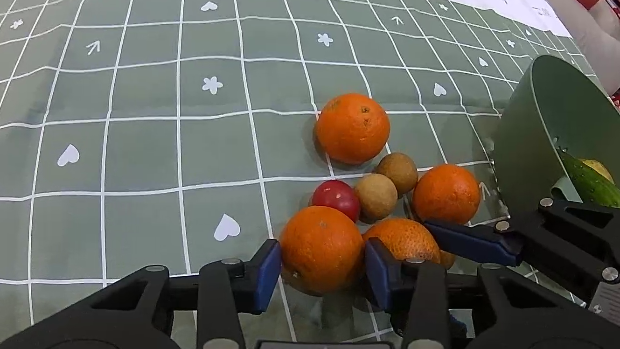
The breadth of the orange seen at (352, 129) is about 0.04 m.
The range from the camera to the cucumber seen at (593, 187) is 0.18 m.
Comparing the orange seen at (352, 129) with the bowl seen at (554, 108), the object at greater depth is the bowl.
